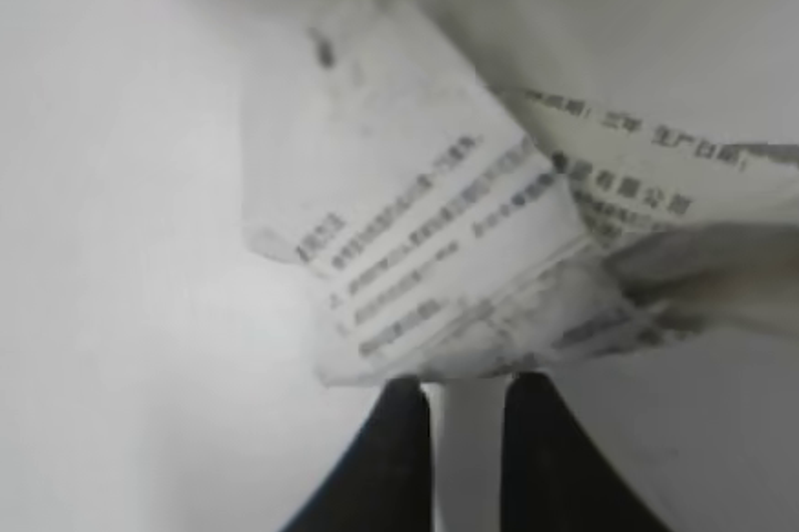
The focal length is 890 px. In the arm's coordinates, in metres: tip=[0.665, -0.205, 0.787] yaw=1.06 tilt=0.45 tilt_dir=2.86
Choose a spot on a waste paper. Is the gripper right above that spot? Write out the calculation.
Waste paper: at (512, 227)
Where the gripper would land: (477, 428)
Gap right in the image ≈ 0.007 m
Gap up in the image ≈ 0.029 m
Image right, in the arm's axes = (cos(yaw), sin(yaw)) = (cos(1.06), sin(1.06)) = (0.489, 0.872)
Image up, in the arm's axes = (-sin(yaw), cos(yaw)) = (-0.872, 0.489)
Move = gap right * image right + gap up * image up = 0.007 * (0.489, 0.872) + 0.029 * (-0.872, 0.489) = (-0.022, 0.020) m
New position = tip + move = (0.665, -0.205) + (-0.022, 0.020) = (0.643, -0.185) m
Distance to move = sqrt((-0.022)^2 + 0.020^2) = 0.030 m
Lined up (within 0.02 m)? 0.030 >= 0.02, so no
